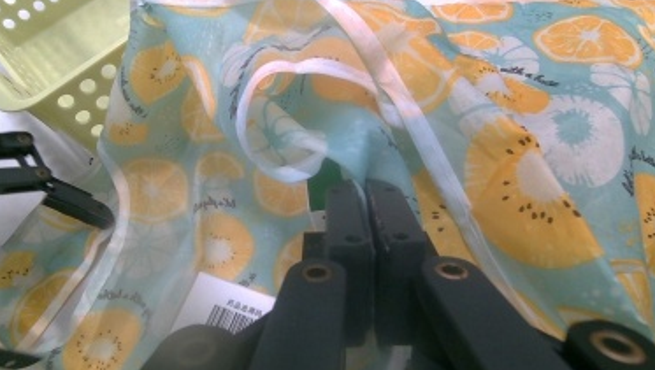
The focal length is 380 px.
Looking at this photo, is point [64, 348] farther from the camera than point [32, 223]?
no
Compare the depth of point [21, 311] and point [69, 55]; which is closer to the camera?
point [21, 311]
Can you tell how far point [176, 251] is from the camera? No need to be exact.
23 centimetres
